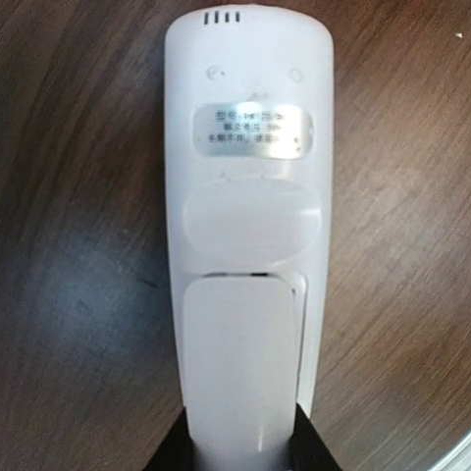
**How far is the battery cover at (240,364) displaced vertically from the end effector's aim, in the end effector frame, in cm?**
3.4 cm up

